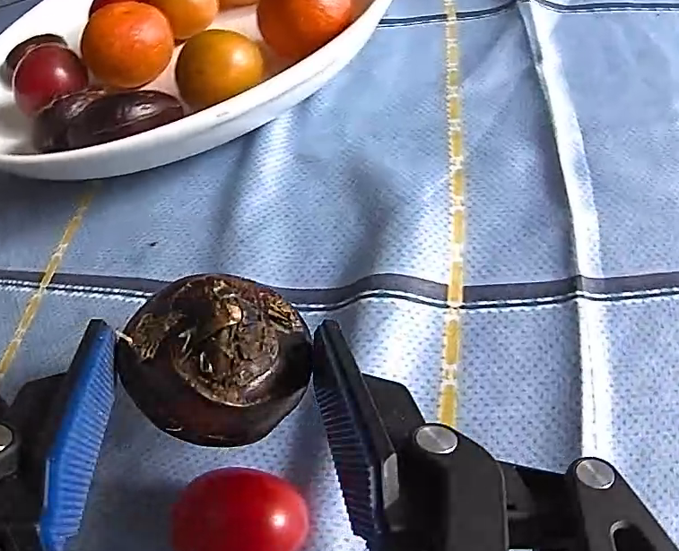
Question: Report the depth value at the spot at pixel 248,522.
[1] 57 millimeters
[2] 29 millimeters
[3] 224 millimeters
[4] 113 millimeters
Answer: [4] 113 millimeters

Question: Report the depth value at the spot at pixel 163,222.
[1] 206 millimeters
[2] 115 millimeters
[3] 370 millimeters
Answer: [1] 206 millimeters

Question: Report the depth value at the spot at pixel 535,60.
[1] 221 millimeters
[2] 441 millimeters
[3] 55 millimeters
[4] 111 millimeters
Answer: [1] 221 millimeters

